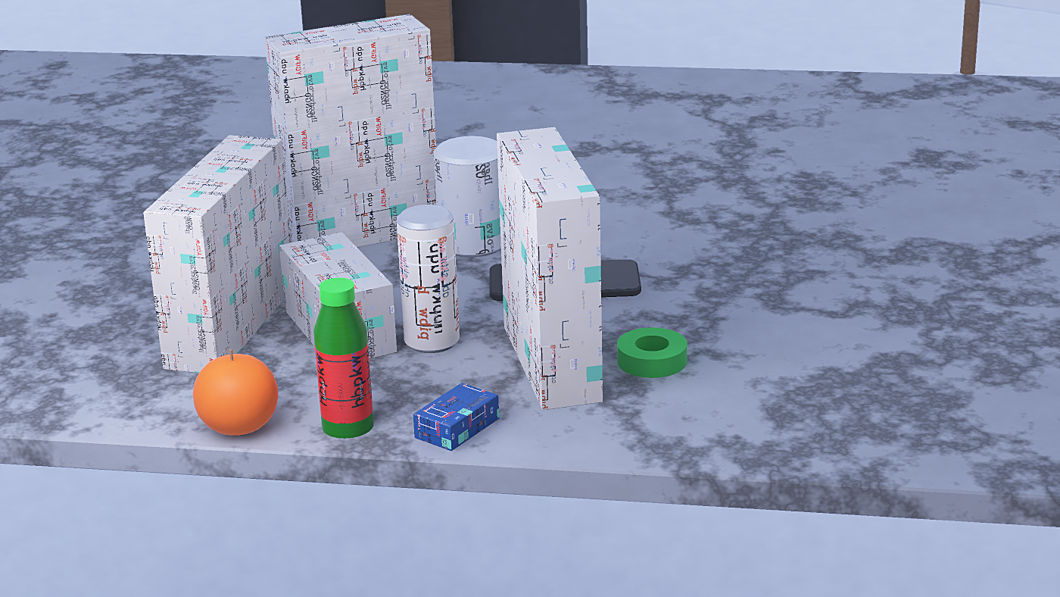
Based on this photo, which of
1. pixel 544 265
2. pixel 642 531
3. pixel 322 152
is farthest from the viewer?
pixel 642 531

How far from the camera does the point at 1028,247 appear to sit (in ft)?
6.677

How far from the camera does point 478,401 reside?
1721 mm

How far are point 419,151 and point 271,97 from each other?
0.538 feet

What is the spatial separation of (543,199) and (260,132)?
81.3 cm

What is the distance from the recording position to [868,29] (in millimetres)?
5392

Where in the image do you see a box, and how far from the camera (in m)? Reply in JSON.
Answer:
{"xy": [353, 126], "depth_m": 2.025}

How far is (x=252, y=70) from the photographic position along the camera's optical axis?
260.4 cm

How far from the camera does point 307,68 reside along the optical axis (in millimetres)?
1978

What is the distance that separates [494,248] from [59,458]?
1.732 feet

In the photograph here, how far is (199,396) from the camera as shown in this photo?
170.2 cm

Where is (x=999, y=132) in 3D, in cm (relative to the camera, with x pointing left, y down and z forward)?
(-55.6, -19.6, 232.6)

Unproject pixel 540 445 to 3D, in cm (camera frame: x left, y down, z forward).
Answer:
(-1.0, 12.8, 169.9)

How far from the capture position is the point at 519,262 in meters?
1.781

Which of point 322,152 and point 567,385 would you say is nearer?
point 567,385

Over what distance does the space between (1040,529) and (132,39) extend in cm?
324.6

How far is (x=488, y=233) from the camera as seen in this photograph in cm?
204.2

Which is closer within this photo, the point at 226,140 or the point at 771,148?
the point at 226,140
